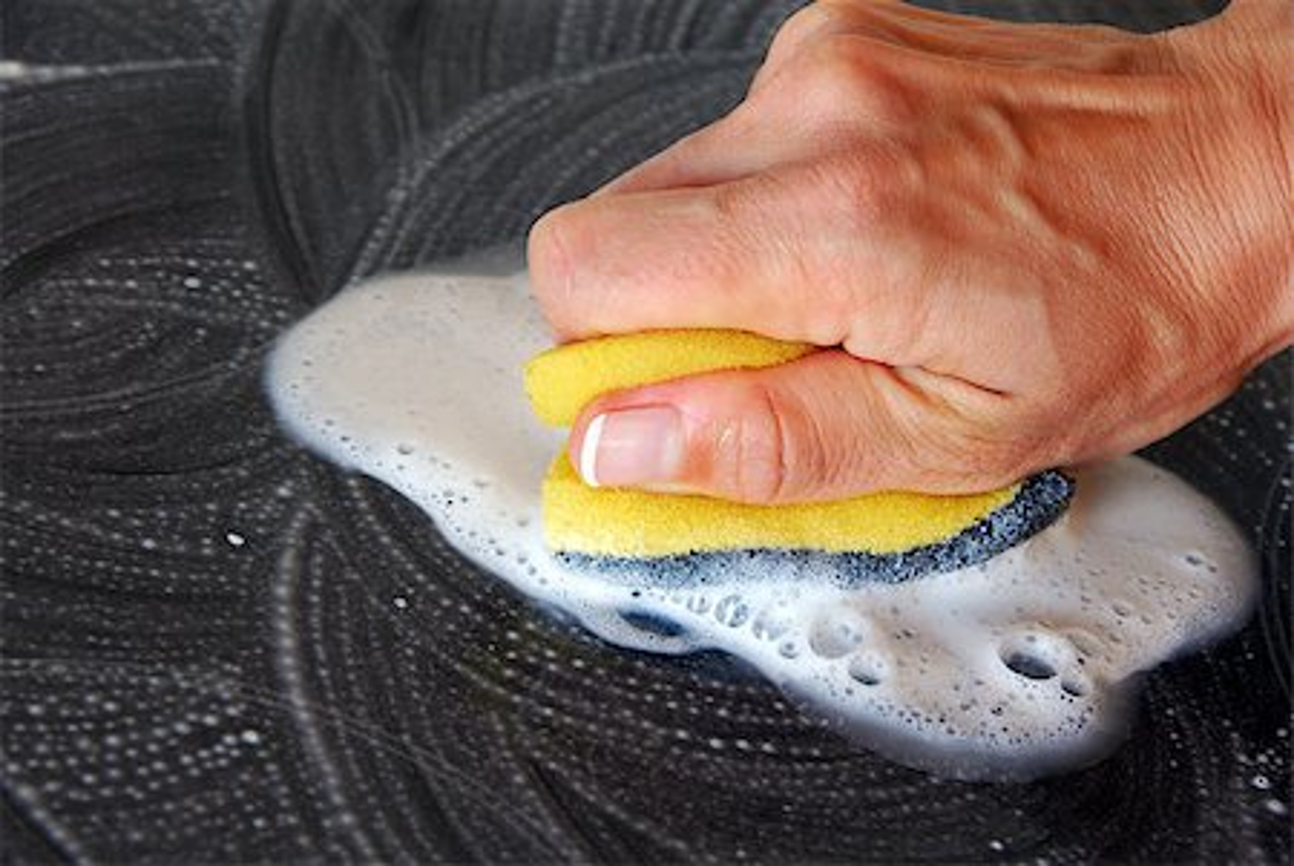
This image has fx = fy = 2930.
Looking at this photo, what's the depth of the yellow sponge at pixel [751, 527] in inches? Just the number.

20.2

